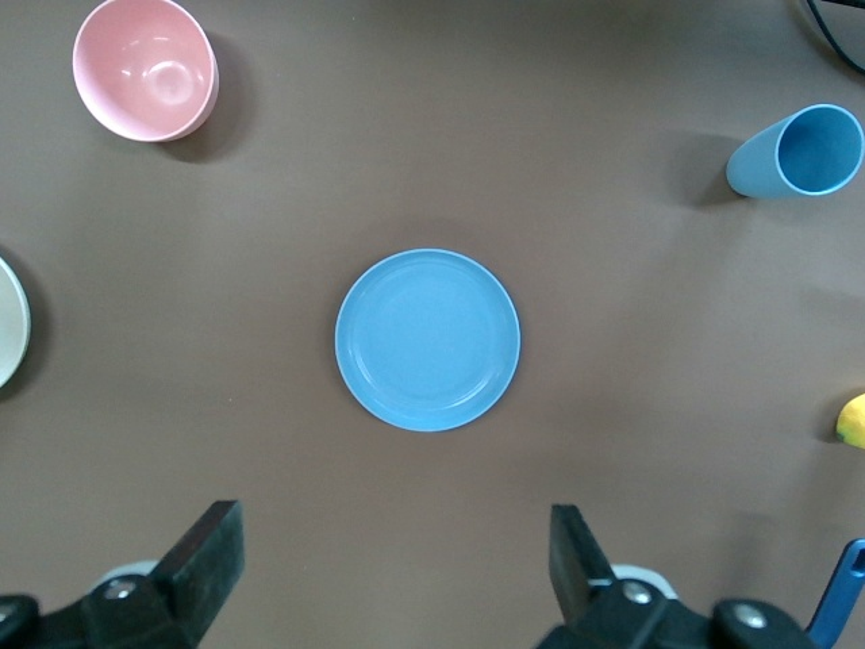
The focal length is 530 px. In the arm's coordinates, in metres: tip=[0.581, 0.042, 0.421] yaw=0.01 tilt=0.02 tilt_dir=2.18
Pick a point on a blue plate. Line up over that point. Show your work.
Blue plate: at (426, 340)
Going straight down, the gripper lands at: (427, 343)
Error right in the picture ≈ -0.001 m
Error up in the picture ≈ 0.003 m
Picture right, in the arm's axes = (cos(yaw), sin(yaw)) = (cos(0.01), sin(0.01)) = (1.000, 0.010)
Picture up, in the arm's axes = (-sin(yaw), cos(yaw)) = (-0.010, 1.000)
Move = error right × picture right + error up × picture up = -0.001 × (1.000, 0.010) + 0.003 × (-0.010, 1.000) = (-0.001, 0.003) m
New position = tip + move = (0.581, 0.042) + (-0.001, 0.003) = (0.580, 0.045) m
Length of the move = √((-0.001)² + 0.003²) = 0.003 m
Lined up already (within 0.02 m)? 0.003 < 0.02, so yes
